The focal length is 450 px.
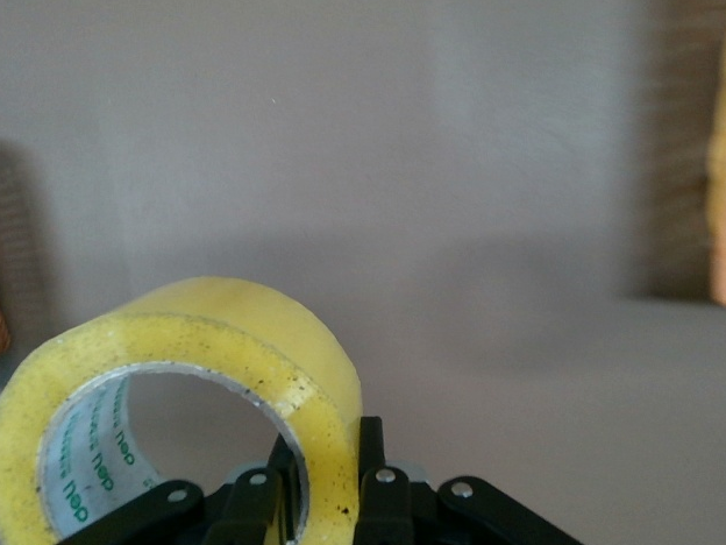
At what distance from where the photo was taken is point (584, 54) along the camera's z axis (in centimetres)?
34.1

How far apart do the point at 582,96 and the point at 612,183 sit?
72mm

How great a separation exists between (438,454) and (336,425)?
1.050ft

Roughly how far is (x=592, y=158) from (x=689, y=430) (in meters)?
0.25

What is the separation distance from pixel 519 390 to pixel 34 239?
472mm

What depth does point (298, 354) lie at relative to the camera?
0.13 m

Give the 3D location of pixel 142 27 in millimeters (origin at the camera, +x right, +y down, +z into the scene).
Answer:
(-186, -207, 378)

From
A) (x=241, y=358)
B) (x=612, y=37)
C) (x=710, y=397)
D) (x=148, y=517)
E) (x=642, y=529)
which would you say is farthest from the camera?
(x=642, y=529)

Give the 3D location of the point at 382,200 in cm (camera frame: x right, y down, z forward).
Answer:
(1.6, -6.0, 38.2)

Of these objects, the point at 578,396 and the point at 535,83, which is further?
the point at 578,396

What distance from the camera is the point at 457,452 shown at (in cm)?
41.0

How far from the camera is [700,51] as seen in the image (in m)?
0.32

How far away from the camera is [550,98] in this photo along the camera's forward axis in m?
0.35

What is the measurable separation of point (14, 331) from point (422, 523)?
1.627 ft

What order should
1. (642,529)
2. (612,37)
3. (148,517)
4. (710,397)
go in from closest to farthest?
(148,517)
(612,37)
(710,397)
(642,529)

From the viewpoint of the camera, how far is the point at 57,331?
1.444 ft

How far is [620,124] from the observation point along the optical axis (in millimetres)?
344

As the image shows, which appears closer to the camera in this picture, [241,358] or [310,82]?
[241,358]

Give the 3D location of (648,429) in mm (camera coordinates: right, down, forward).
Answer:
(248, 136, 385)

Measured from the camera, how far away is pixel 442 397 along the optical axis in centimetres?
40.4

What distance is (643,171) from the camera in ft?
1.13

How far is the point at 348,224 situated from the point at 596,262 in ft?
0.68

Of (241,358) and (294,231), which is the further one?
(294,231)
